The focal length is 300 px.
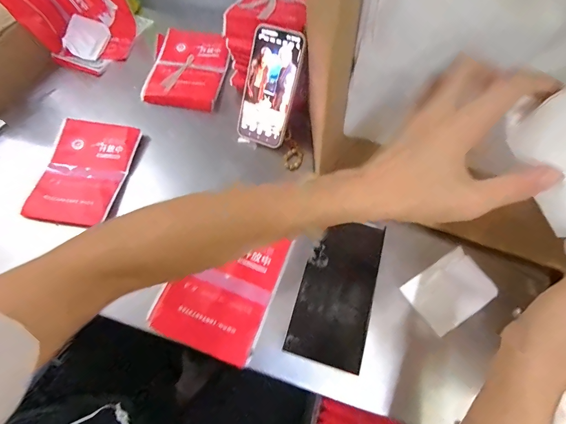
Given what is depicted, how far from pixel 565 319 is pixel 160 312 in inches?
14.55

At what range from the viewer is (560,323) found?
19.8 centimetres

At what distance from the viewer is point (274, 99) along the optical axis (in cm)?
42.8

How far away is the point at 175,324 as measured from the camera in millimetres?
352

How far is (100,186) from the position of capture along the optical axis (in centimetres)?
43.2

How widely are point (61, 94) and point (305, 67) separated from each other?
0.425 meters

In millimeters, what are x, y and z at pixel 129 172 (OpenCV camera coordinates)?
(-228, -59, 447)

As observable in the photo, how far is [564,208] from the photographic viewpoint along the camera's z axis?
223mm

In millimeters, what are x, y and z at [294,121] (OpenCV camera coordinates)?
(16, -132, 435)

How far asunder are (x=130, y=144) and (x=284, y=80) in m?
0.245

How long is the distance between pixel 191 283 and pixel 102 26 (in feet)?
1.747

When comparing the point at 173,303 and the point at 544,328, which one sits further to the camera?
the point at 173,303

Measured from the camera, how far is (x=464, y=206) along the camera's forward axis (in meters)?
0.214

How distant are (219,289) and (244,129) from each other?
23.9cm

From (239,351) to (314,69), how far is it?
36.9 centimetres

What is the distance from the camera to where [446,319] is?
0.336m

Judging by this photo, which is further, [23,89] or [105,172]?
[23,89]

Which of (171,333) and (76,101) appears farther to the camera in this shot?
(76,101)

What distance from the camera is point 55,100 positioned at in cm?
51.1

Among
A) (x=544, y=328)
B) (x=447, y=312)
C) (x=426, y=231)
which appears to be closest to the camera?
(x=544, y=328)

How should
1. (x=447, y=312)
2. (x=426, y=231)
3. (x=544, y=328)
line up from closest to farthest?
(x=544, y=328) → (x=447, y=312) → (x=426, y=231)

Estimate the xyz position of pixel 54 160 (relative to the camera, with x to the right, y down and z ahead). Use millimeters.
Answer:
(-338, -76, 444)

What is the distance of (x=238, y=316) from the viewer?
0.357 m
